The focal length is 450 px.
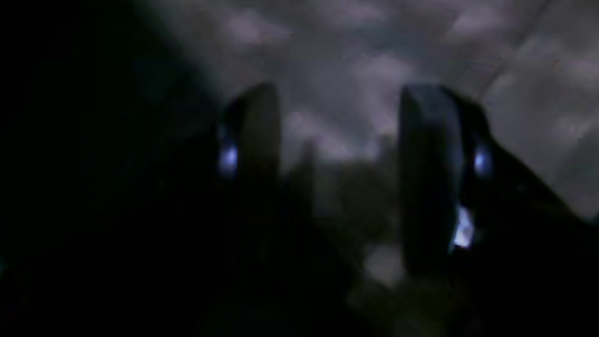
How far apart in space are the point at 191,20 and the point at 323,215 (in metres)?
0.16

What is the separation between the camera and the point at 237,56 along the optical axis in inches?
10.86

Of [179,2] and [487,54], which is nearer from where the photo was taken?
[487,54]

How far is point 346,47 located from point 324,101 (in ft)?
0.10

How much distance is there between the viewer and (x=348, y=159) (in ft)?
0.77

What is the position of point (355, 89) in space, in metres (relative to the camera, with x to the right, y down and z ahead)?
(0.030, -0.042, 0.233)

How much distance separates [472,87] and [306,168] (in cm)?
9.8

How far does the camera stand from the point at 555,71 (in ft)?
0.59

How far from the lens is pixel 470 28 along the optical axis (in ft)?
0.66

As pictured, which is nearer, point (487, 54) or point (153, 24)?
point (487, 54)

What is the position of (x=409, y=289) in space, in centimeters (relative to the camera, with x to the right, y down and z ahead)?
(5.3, 5.8, 21.1)

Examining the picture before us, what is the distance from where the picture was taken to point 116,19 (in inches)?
13.23

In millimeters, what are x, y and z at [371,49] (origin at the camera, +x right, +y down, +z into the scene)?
(38, -63, 228)

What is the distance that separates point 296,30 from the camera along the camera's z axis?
10.02 inches

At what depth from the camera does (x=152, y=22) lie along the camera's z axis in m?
0.32

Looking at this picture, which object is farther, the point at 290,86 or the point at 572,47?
the point at 290,86

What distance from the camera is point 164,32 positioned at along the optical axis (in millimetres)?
311

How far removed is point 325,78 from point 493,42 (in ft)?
0.29

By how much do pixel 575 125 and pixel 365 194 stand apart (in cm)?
10.2

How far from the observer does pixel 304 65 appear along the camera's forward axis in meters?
0.25

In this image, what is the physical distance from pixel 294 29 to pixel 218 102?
0.07 metres
